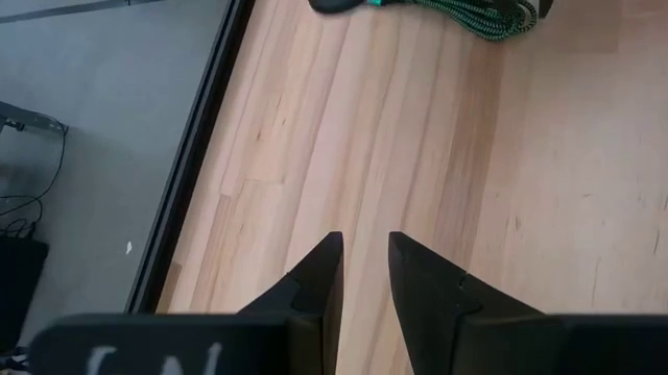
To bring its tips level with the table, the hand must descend 144 mm.
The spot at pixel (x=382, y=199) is 0 mm above the table.
